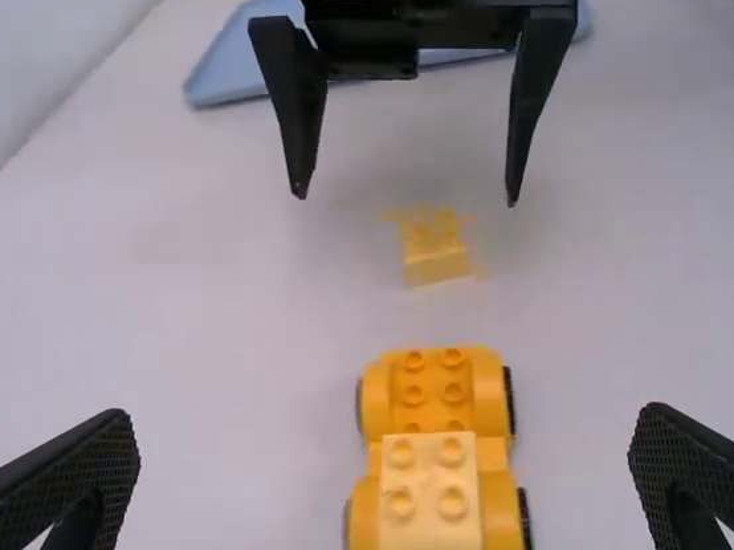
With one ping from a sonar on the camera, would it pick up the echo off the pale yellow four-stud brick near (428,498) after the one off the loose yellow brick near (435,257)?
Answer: no
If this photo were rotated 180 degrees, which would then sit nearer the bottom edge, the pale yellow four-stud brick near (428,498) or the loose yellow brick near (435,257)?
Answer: the loose yellow brick
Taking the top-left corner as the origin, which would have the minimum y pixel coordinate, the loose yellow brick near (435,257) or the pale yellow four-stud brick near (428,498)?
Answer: the loose yellow brick
